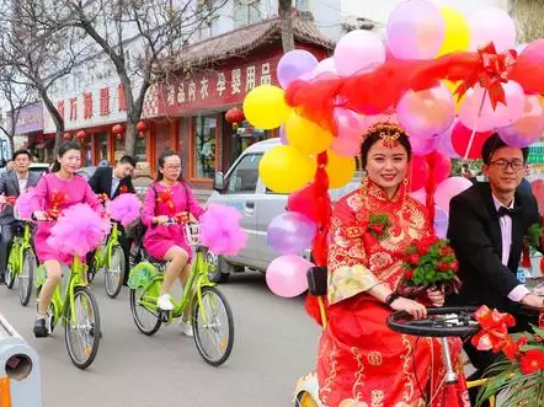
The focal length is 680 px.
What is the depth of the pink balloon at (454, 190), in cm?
378.5
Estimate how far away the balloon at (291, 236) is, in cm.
365.8
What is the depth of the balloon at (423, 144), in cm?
351.1
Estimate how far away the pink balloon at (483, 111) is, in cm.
289.3
